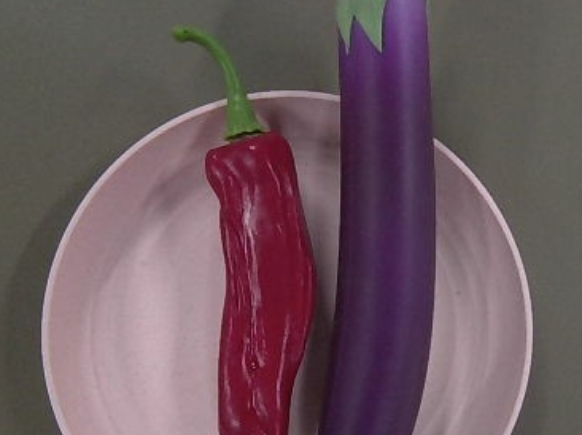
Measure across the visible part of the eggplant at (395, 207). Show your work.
True span ≈ 3.6 cm
Edges: (340, 205), (434, 209)
Span in the image = sqrt((434 - 340)^2 + (209 - 205)^2) = 94 px
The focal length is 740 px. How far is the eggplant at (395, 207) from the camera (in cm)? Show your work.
Distance from the camera = focal length * true span / span in the image = 740 * 3.6 / 94 = 28.3 cm
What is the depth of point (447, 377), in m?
0.326
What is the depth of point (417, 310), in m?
0.281
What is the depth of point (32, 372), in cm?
31.6
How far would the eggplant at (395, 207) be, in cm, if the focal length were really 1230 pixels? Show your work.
Distance from the camera = focal length * true span / span in the image = 1230 * 3.6 / 94 = 47.1 cm
